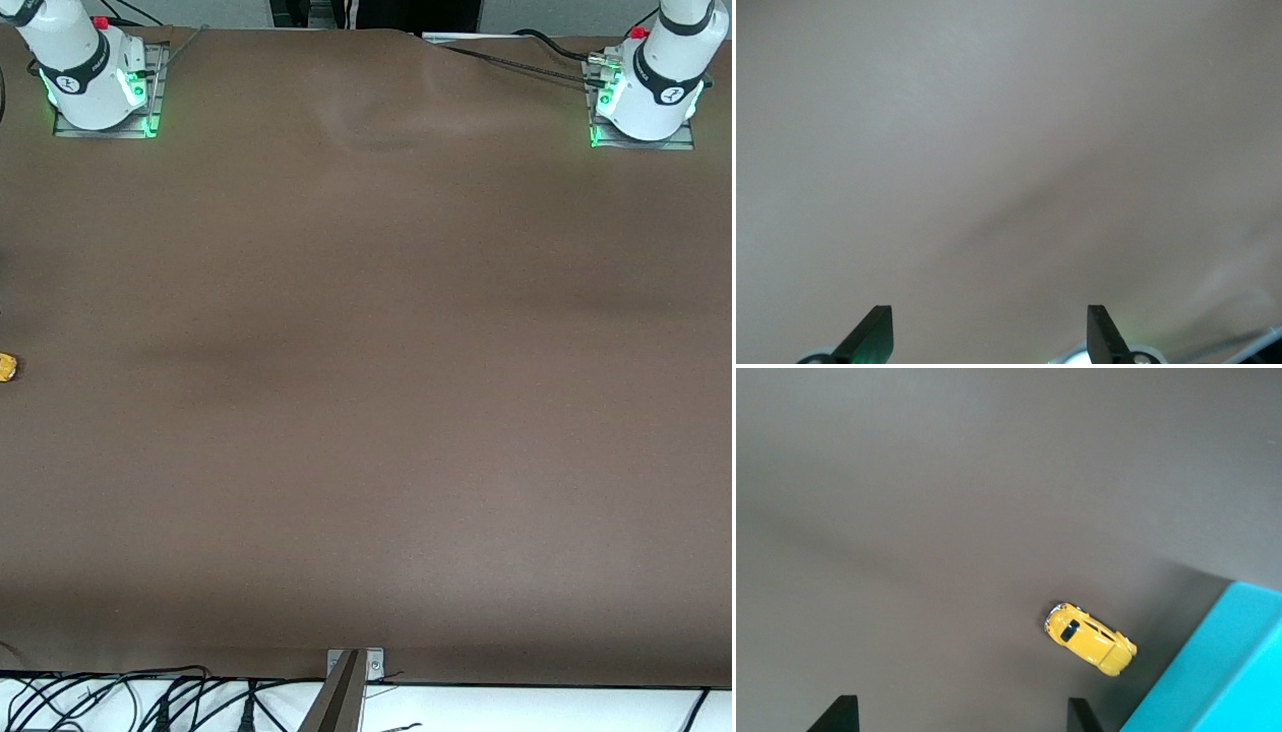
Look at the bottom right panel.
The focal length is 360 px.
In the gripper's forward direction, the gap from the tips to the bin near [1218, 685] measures 144 mm.
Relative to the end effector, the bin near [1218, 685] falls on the right.
